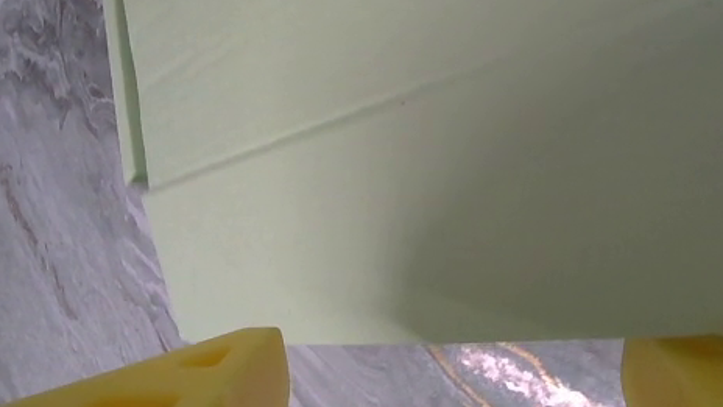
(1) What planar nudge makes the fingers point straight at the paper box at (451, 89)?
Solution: I'd say 0 cm to the left and 3 cm up.
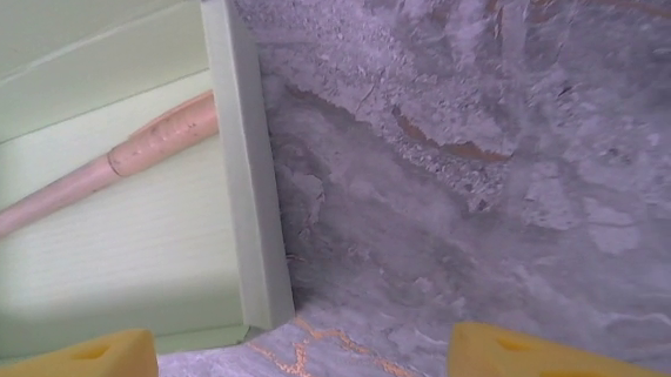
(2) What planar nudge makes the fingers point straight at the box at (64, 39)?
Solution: I'd say 7 cm to the left and 5 cm up.
